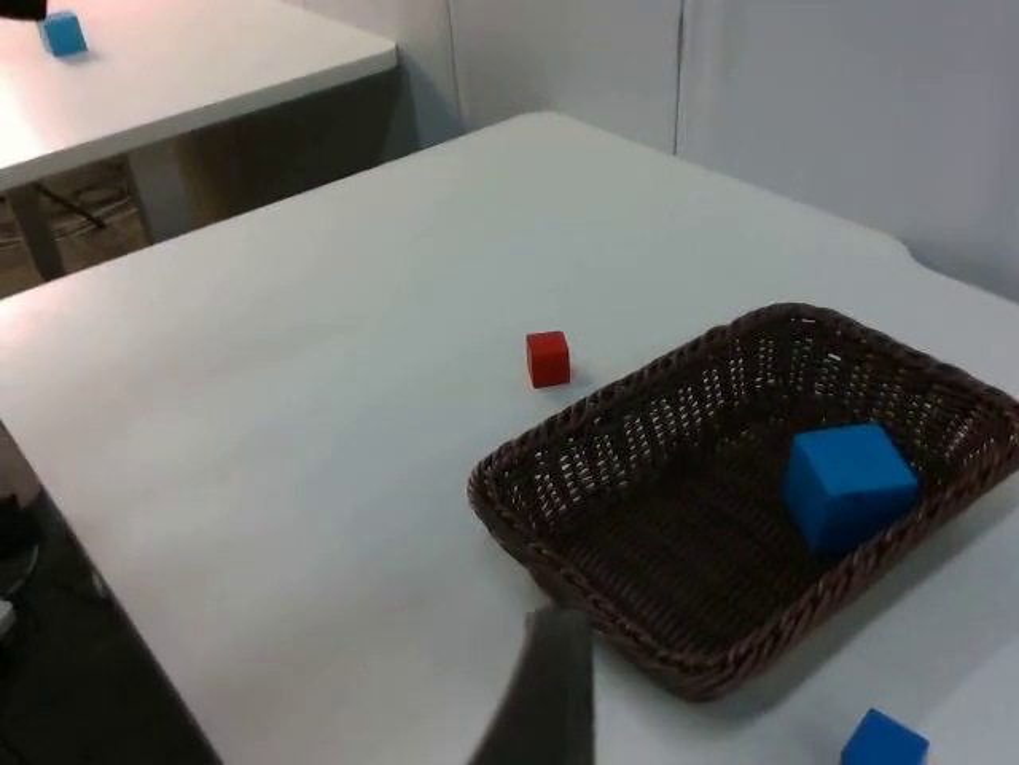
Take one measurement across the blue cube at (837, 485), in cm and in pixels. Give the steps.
Actual size ≈ 6.9 cm
Edge pixels: (791, 510), (899, 453)
Apparent size = √((899 − 791)² + (510 − 453)²) = 122 px
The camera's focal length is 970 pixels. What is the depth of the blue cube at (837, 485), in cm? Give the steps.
Distance = focal length × actual size / apparent size = 970 × 6.9 / 122 = 54.9 cm
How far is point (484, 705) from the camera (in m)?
0.50
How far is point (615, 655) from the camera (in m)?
0.52
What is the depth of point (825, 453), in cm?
54.7
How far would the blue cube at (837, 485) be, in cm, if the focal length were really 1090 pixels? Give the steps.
Distance = focal length × actual size / apparent size = 1090 × 6.9 / 122 = 61.6 cm
